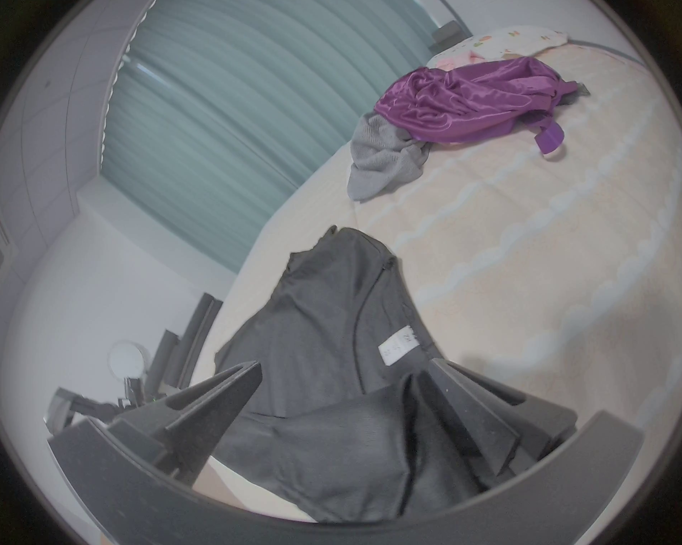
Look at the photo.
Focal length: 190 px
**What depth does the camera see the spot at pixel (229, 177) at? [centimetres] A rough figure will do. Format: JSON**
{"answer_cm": 151}

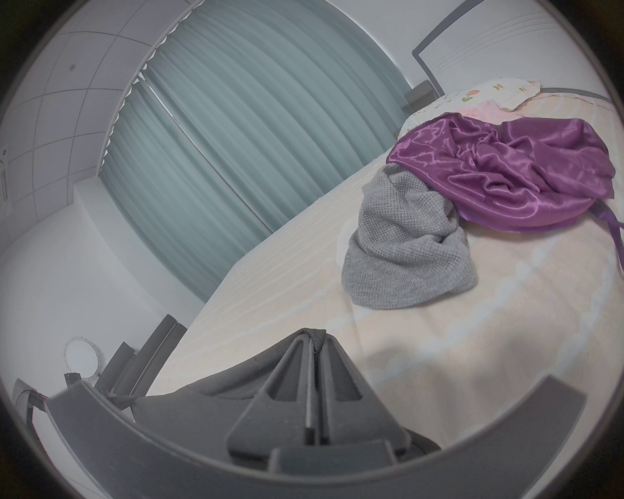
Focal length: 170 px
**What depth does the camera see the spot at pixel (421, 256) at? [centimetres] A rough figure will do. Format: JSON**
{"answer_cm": 13}

